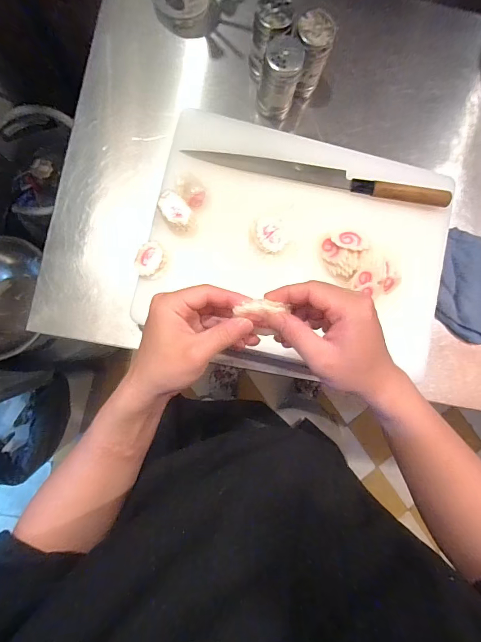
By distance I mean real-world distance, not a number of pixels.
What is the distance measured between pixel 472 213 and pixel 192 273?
44.6 cm

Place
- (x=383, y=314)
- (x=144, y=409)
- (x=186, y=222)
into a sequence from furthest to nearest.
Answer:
(x=383, y=314)
(x=186, y=222)
(x=144, y=409)

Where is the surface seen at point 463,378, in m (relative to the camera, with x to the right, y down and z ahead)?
(0.331, 0.086, 0.511)

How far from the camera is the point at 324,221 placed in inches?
17.86

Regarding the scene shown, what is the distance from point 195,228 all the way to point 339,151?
227 mm

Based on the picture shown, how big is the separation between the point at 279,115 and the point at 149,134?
195 mm

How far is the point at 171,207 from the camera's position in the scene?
424 mm

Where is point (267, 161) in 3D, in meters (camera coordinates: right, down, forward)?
(0.036, -0.213, 0.461)

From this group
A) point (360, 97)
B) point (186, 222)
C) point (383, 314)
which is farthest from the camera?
point (360, 97)

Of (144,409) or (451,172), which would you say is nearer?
(144,409)

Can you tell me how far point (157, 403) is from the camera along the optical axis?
0.313 meters

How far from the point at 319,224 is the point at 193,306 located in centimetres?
24.2

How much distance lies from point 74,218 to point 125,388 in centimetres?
30.4

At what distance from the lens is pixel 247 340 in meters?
0.315

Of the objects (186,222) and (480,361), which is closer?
(186,222)

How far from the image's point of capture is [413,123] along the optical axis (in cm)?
54.4

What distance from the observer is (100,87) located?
493mm

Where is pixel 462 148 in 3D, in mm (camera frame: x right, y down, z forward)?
(346, -269, 537)

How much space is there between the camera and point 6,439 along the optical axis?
0.928 m

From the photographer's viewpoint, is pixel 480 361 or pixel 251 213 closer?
pixel 251 213

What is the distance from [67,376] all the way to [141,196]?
23.00 inches

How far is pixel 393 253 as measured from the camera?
461mm

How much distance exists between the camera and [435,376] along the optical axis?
505 mm
